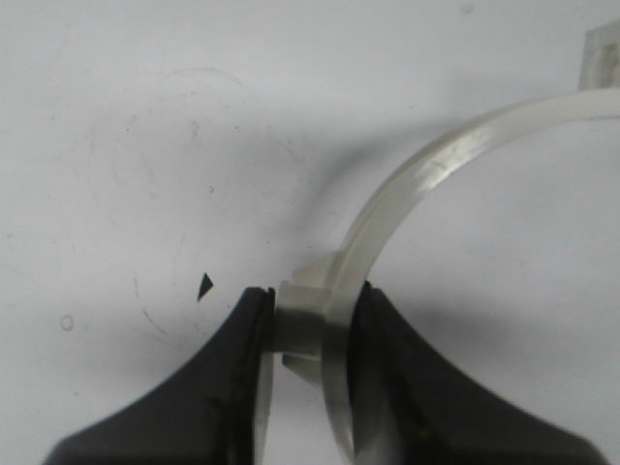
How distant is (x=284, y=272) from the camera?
0.176m

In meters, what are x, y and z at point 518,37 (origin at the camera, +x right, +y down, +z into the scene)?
(0.076, -0.063, 0.174)

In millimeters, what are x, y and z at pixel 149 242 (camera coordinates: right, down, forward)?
(-58, 11, 172)

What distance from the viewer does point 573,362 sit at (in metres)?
0.184

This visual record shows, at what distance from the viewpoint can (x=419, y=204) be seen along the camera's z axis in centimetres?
17.7

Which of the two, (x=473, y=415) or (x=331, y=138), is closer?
(x=473, y=415)

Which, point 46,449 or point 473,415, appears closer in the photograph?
point 473,415

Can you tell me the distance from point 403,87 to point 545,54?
0.176ft

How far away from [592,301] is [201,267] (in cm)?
14.8

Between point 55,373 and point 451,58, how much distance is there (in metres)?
0.184

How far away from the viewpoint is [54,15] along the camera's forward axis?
6.53 inches

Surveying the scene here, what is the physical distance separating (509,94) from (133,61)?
0.445ft

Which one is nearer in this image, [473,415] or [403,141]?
[473,415]

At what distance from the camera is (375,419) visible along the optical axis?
0.088 meters

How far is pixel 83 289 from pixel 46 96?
6.9 cm

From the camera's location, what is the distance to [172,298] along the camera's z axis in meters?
0.174

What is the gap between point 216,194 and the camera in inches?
6.80

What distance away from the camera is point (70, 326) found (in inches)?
6.81

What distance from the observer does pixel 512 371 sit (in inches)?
7.21

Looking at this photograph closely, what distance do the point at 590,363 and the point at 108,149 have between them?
0.198m

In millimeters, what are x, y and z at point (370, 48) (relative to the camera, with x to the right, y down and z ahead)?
(22, -58, 172)
